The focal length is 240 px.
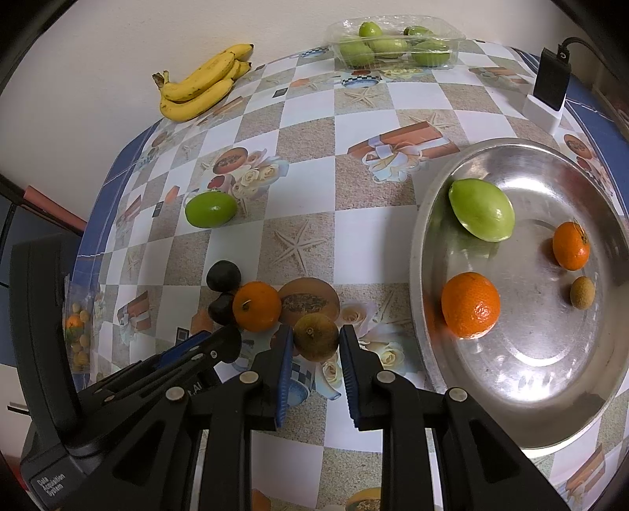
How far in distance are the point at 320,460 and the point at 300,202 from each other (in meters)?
0.215

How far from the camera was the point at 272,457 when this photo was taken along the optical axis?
0.494ft

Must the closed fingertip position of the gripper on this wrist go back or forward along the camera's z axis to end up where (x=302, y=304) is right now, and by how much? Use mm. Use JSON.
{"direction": "forward", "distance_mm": 52}

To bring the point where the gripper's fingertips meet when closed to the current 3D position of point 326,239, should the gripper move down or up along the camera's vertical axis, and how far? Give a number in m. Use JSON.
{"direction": "up", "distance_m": 0.061}

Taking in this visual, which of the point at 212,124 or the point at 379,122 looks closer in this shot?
the point at 379,122

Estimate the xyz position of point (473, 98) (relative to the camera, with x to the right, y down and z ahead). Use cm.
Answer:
(18.6, -20.0, 17.9)

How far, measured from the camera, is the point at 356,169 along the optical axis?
0.652 feet

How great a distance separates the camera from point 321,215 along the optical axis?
7.77 inches

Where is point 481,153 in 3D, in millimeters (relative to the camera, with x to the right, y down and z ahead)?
(128, -89, 134)

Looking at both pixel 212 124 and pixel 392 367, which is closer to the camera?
pixel 392 367

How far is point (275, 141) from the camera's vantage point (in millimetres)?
244

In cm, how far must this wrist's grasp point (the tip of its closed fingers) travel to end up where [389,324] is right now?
5.8

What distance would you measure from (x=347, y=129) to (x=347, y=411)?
0.252m

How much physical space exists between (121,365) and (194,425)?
304 mm

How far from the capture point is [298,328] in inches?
4.96

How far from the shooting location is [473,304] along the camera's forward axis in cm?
10.9

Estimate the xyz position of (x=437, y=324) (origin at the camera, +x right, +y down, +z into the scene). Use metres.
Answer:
(0.075, 0.033, 0.130)

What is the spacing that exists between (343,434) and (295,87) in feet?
1.325

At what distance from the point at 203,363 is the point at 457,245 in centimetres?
17.7

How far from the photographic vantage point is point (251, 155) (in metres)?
0.251

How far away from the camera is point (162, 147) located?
0.359 meters

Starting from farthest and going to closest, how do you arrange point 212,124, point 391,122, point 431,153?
point 212,124, point 391,122, point 431,153

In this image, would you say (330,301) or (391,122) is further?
(391,122)

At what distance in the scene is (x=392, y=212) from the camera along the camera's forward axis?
178mm

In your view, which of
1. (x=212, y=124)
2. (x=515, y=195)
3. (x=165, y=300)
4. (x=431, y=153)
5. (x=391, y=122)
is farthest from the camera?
(x=212, y=124)

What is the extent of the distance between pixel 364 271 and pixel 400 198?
0.068m

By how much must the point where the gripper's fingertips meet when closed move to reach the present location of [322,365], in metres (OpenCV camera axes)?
(0.006, 0.031, 0.033)
